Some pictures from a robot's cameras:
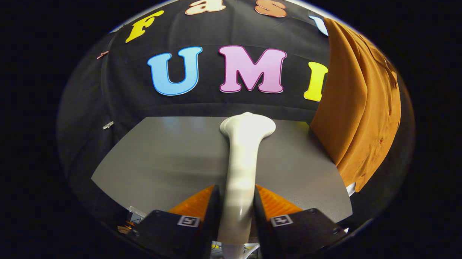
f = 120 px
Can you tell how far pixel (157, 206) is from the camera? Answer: 122mm
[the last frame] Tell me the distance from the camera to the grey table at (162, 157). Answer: 214mm
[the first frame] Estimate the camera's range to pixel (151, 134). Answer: 284mm
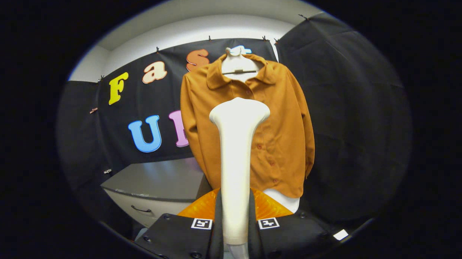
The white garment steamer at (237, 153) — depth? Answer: 126mm
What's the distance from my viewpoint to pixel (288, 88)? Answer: 392mm
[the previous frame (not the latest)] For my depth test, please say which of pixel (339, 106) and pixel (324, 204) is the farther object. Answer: pixel (339, 106)
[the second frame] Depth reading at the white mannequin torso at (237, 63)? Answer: 395mm
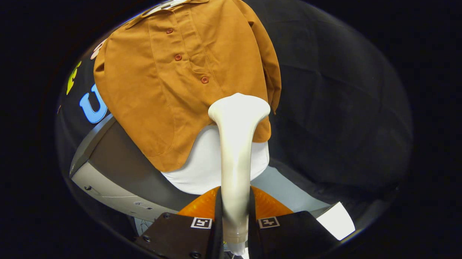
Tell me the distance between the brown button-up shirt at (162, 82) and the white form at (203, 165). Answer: 277mm
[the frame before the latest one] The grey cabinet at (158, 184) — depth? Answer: 320mm
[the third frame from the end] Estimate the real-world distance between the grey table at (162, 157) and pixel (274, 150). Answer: 225mm
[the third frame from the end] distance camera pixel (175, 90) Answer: 609mm
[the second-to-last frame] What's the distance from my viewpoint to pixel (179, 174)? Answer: 375mm
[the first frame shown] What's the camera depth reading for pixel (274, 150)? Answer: 228mm
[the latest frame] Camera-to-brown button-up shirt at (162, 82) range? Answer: 215mm
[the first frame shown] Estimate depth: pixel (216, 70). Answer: 570mm
